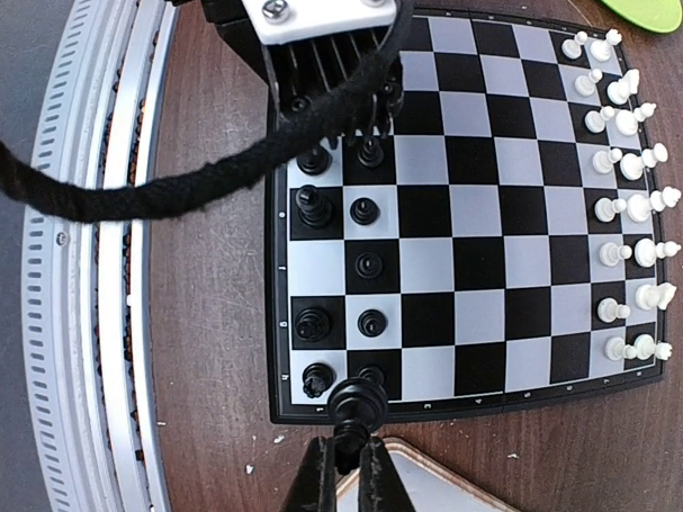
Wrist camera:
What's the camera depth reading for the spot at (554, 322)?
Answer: 0.211m
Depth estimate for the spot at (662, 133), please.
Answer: 0.233m
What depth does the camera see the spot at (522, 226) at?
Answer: 0.216m
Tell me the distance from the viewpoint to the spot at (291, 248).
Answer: 0.219m
